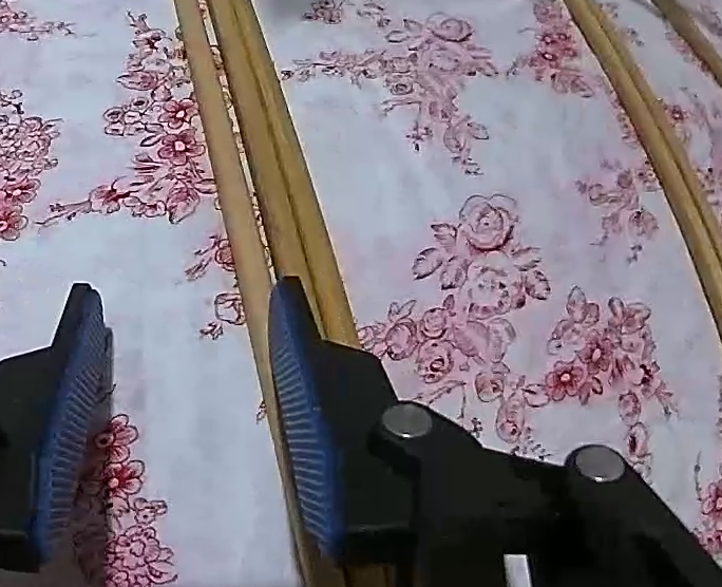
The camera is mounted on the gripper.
<question>How far is pixel column 224, row 148 from me, looking through this camera (mm)? Return JSON.</question>
<answer>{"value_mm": 159}</answer>
<question>How far is pixel column 198, row 542 from me, looking through this camera (mm)? Return JSON.</question>
<answer>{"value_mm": 117}</answer>
<question>How far is pixel column 511, row 206 from me, looking through this camera (mm)? Return JSON.</question>
<answer>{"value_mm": 178}</answer>
<question>How far is pixel column 417, row 27 from me, looking through this camera (mm)? Return JSON.</question>
<answer>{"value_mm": 207}</answer>
